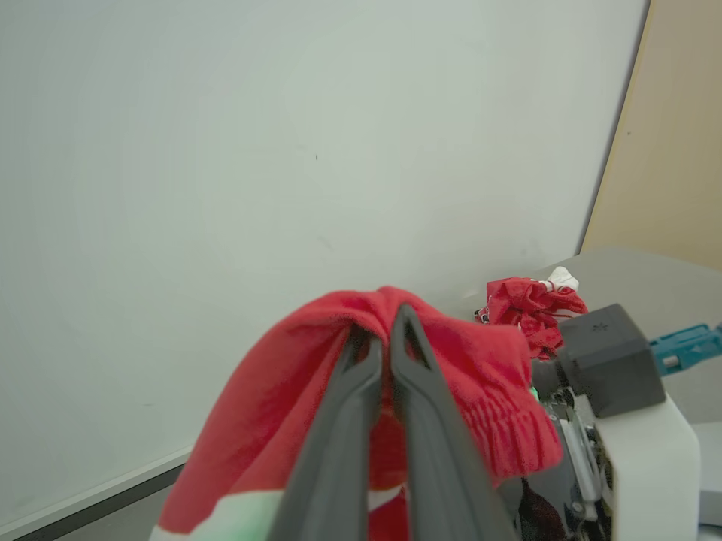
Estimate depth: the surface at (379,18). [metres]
0.683 metres
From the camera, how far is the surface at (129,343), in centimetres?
57.6 centimetres
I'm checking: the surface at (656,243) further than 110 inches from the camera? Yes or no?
no
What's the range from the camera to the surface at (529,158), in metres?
1.155 metres
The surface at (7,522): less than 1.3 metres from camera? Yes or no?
yes
